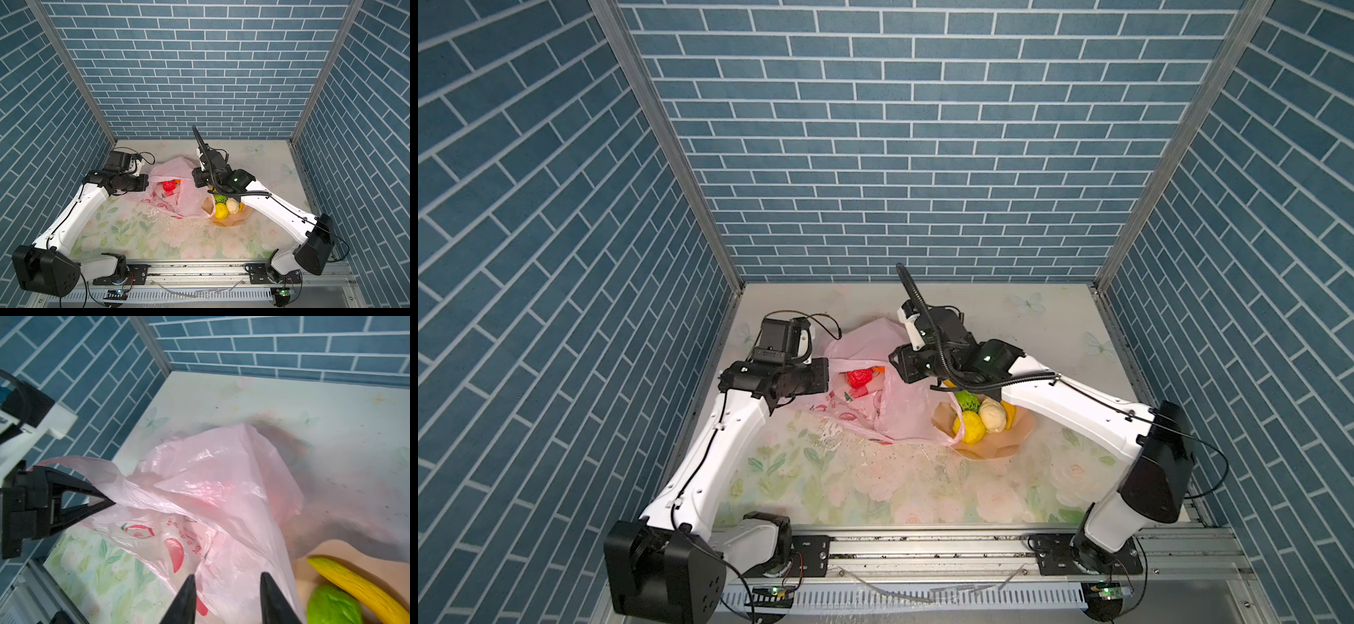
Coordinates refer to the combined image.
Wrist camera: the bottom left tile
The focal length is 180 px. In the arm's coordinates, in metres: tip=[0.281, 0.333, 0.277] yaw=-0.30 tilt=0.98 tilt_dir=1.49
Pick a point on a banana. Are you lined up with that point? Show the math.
Banana: pixel (362, 591)
Going straight down, the gripper lands at: (268, 579)
Gap right in the image ~ 0.125 m
Gap up in the image ~ -0.014 m
Image right, in the arm's axes = (cos(yaw), sin(yaw)) = (cos(-0.30), sin(-0.30)) = (0.955, -0.296)
Image up, in the arm's axes = (-sin(yaw), cos(yaw)) = (0.296, 0.955)
Move = gap right * image right + gap up * image up = 0.125 * (0.955, -0.296) + (-0.014) * (0.296, 0.955) = (0.115, -0.050) m
New position = tip + move = (0.281, 0.333) + (0.115, -0.050) = (0.396, 0.283) m
Distance to move = sqrt(0.115**2 + (-0.050)**2) = 0.125 m
Lined up (within 0.02 m)? 0.125 >= 0.02, so no
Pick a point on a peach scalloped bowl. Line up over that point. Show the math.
Peach scalloped bowl: pixel (406, 575)
Going straight down, the gripper lands at: (268, 579)
Gap right in the image ~ 0.182 m
Gap up in the image ~ 0.004 m
Image right, in the arm's axes = (cos(yaw), sin(yaw)) = (cos(-0.30), sin(-0.30)) = (0.955, -0.296)
Image up, in the arm's axes = (-sin(yaw), cos(yaw)) = (0.296, 0.955)
Move = gap right * image right + gap up * image up = 0.182 * (0.955, -0.296) + 0.004 * (0.296, 0.955) = (0.175, -0.050) m
New position = tip + move = (0.281, 0.333) + (0.175, -0.050) = (0.456, 0.283) m
Distance to move = sqrt(0.175**2 + (-0.050)**2) = 0.182 m
Lined up before moving (within 0.02 m)? 0.182 >= 0.02, so no
